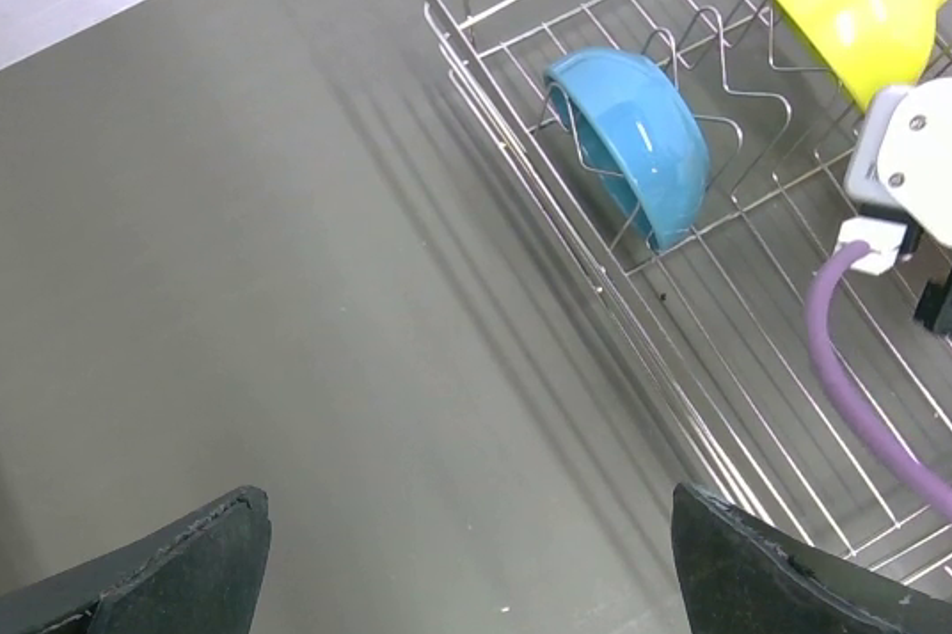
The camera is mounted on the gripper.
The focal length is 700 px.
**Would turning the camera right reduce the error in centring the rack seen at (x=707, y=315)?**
yes

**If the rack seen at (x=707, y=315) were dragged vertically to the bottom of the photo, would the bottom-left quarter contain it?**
no

